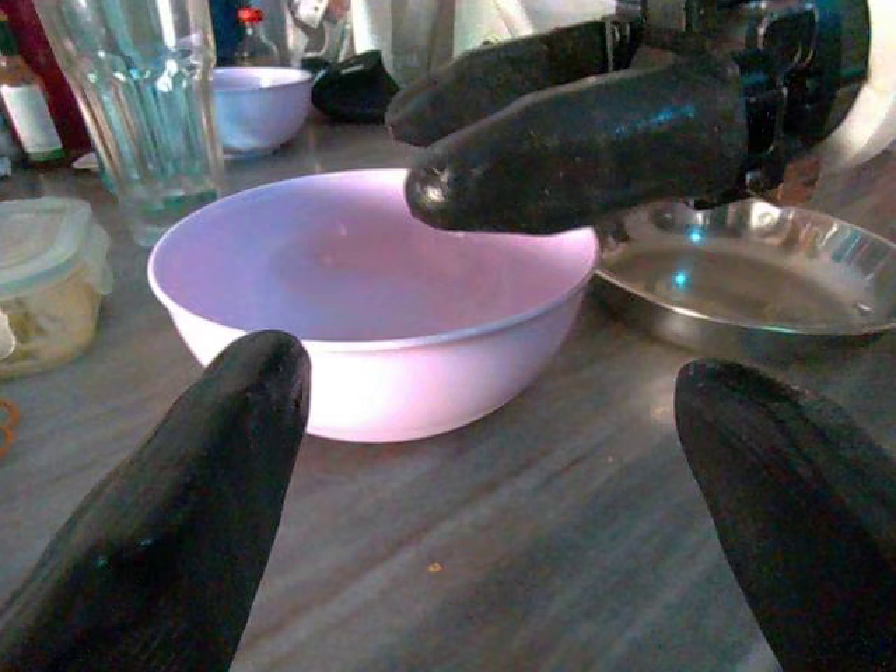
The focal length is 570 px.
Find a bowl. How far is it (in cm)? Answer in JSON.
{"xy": [412, 343], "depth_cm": 13.5}
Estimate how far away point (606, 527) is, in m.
0.159
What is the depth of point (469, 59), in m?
0.157
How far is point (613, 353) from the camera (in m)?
0.232
